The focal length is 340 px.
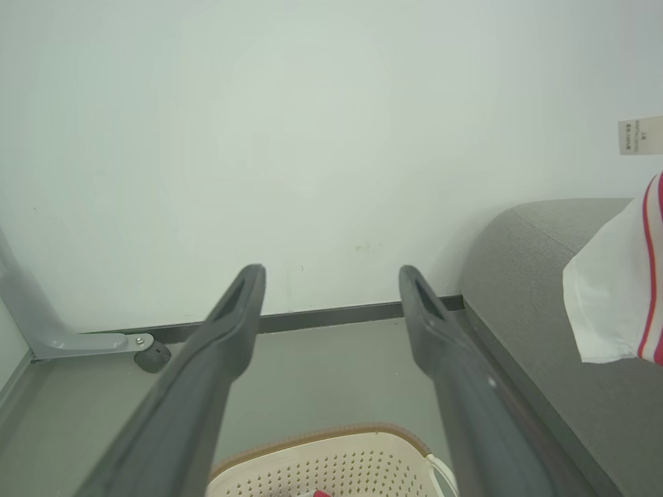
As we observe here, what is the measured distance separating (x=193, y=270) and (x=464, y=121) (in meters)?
0.579

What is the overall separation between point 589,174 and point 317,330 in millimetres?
702

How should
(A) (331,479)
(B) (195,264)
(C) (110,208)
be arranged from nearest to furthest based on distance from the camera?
(A) (331,479) → (C) (110,208) → (B) (195,264)

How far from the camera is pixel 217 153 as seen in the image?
1.789 ft

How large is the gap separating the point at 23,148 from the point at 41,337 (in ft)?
1.074

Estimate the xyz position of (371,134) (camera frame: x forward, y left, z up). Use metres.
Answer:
(0.588, -0.071, 0.199)

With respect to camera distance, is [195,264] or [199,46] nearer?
[199,46]

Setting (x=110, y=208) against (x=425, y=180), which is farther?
(x=425, y=180)

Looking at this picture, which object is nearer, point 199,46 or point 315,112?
point 199,46

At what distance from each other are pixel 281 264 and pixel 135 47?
416mm

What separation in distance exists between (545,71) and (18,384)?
107.5cm

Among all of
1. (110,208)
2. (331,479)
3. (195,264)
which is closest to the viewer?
(331,479)

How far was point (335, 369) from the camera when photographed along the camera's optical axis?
0.676 metres

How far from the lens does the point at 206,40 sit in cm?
46.9

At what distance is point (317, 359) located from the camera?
2.277 feet

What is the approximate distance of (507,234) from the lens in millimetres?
626

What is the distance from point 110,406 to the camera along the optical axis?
56.6cm

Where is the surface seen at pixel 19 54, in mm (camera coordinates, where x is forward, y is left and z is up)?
(424, 414, 259)

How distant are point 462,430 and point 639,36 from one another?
0.862 metres

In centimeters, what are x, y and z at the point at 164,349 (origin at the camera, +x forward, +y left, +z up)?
(63.8, 32.7, -19.9)

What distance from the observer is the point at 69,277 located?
0.585 m

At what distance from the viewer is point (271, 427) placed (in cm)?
56.0

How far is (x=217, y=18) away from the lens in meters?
0.460
